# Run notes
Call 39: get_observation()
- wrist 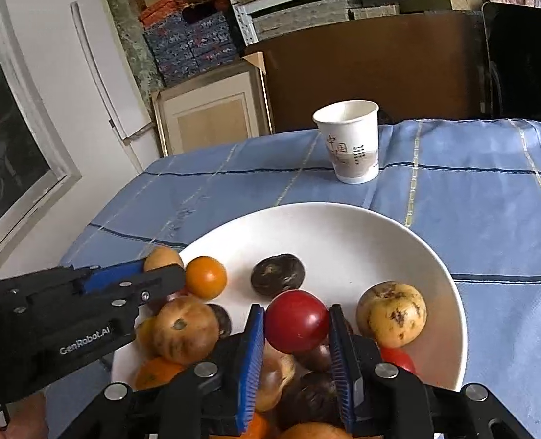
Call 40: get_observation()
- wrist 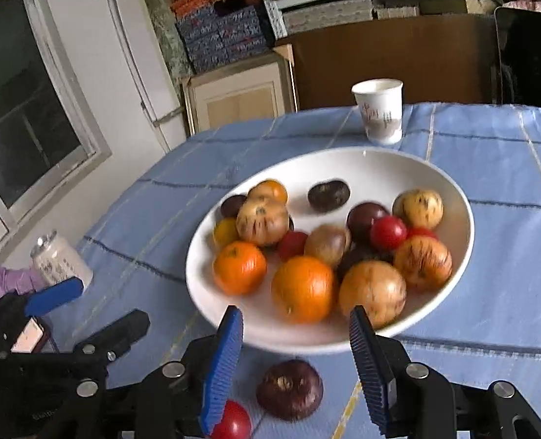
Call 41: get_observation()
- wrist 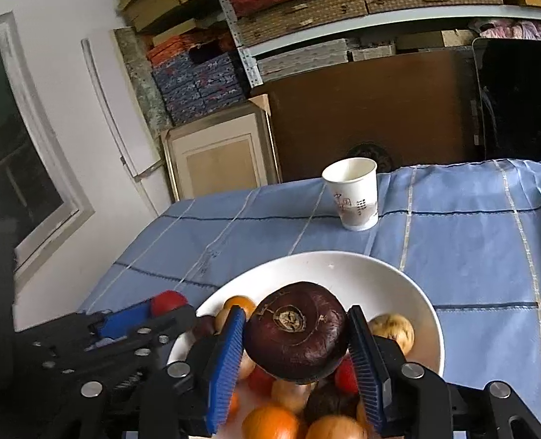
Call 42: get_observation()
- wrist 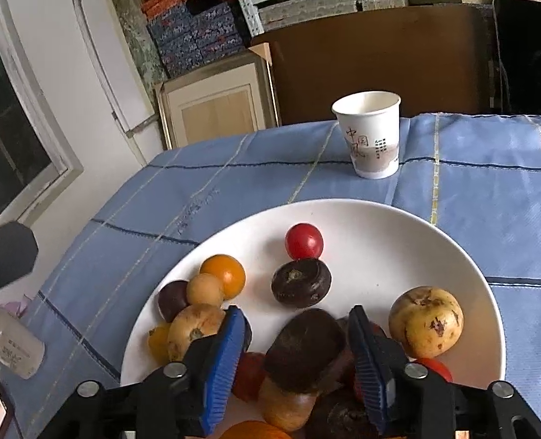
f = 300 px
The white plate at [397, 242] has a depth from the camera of 21cm.
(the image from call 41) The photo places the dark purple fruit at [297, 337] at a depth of 10cm.
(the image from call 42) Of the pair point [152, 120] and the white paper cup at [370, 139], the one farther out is point [152, 120].
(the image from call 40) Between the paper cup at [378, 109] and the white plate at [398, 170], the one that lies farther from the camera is the paper cup.
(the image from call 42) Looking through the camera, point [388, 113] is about 26cm away.
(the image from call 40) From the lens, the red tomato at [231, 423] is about 15cm away.
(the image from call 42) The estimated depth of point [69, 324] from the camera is 30cm.
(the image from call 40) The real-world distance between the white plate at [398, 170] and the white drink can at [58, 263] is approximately 43cm.
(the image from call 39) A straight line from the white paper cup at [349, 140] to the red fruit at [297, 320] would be 24cm long.
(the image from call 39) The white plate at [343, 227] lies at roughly 25cm from the camera.
